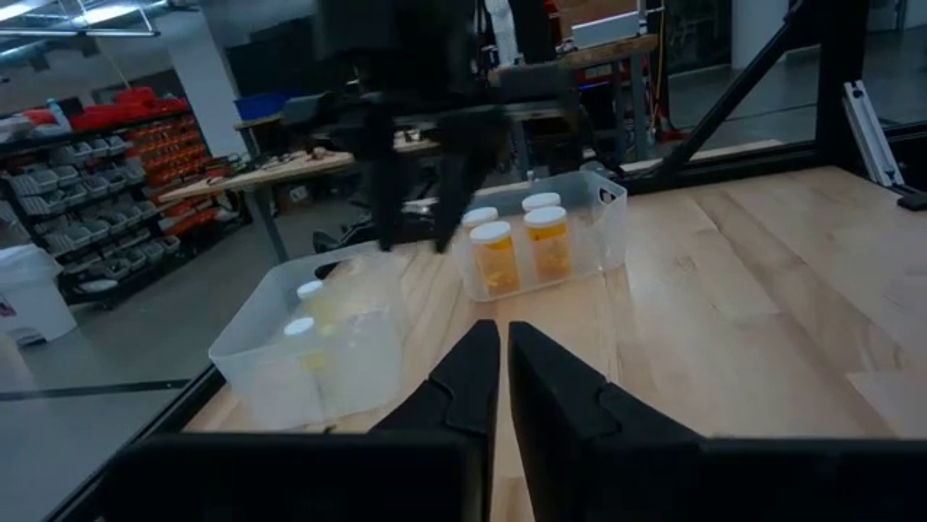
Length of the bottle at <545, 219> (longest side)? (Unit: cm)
It comes to about 8.0 centimeters.
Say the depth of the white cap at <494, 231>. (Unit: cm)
50.7 centimeters from the camera.
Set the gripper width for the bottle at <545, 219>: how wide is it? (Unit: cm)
Looks like 4.1 centimeters.
